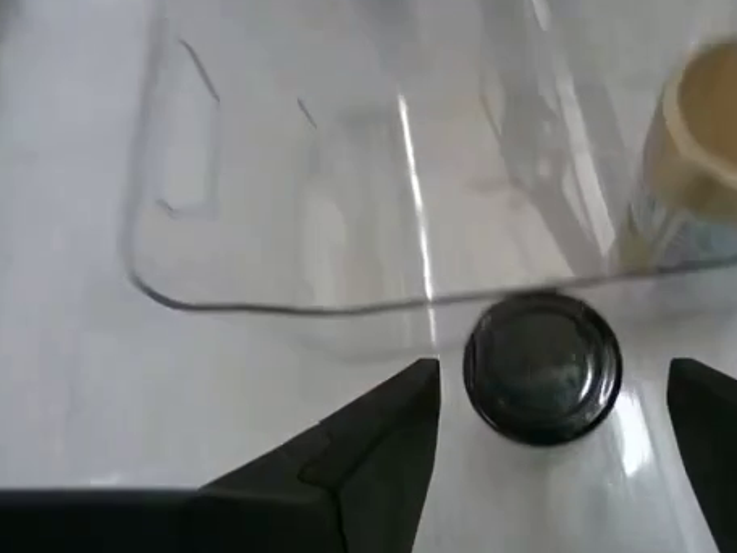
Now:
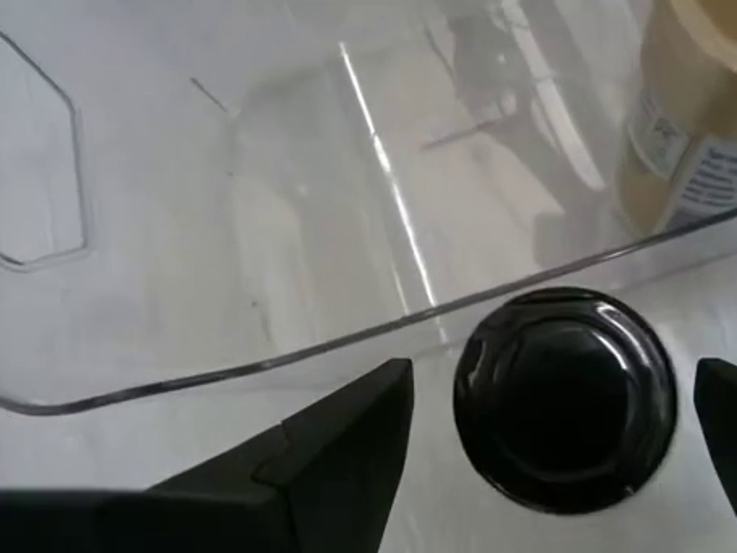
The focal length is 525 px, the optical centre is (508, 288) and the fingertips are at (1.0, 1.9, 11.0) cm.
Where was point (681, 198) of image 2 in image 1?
[660, 257]
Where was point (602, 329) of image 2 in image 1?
[574, 325]
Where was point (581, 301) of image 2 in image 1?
[563, 303]
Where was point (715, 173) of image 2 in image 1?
[686, 241]
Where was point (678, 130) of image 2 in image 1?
[660, 205]
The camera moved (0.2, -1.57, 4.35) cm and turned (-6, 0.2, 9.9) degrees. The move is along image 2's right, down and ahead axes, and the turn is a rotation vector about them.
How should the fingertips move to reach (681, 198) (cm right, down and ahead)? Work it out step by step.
In image 1: (660, 257)
Lens distortion: small
With the camera's turn undone = (660, 257) rotated by (6, -0.2, -9.9) degrees = (648, 176)
Shift in x = 648 - 681 = -33 px
Pixels from centre = 648 - 508 = 140 px
Depth = (focal length * move right - pixels from centre * move ahead) / shift = (525 * 0.2 - 140 * 4.35) / (-33) = (105 - 609) / (-33) = -504 / (-33) = 15.3 cm
Right of the camera = (x - centre x) * depth / focal length = (681 - 508) * 15.3 / 525 = 5.0 cm
Down from the camera = (y - centre y) * depth / focal length = (198 - 288) * 15.3 / 525 = -2.6 cm
Offset = (right, down, depth) - fingertips = (5.0, -2.6, 15.3) - (1.0, 1.9, 11.0) = (4.0, -4.5, 4.3) cm
Is that point where the fingertips would close? no
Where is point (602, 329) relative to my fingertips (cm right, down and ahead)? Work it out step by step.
In image 1: (574, 325)
Lens distortion: small
With the camera's turn undone = (574, 325) rotated by (6, -0.2, -9.9) degrees = (573, 258)
Shift in y = 258 - 329 = -71 px
Pixels from centre = 258 - 288 = -30 px
Depth = (focal length * move down - pixels from centre * move ahead) / shift = (525 * (-1.57) - (-30) * 4.35) / (-71) = (-824.25 - (-130.5)) / (-71) = -693.75 / (-71) = 9.8 cm
Right of the camera = (x - centre x) * depth / focal length = (602 - 508) * 9.8 / 525 = 1.8 cm
Down from the camera = (y - centre y) * depth / focal length = (329 - 288) * 9.8 / 525 = 0.8 cm
Offset = (right, down, depth) - fingertips = (1.8, 0.8, 9.8) - (1.0, 1.9, 11.0) = (0.8, -1.1, -1.2) cm
Is that point where the fingertips would close? maybe
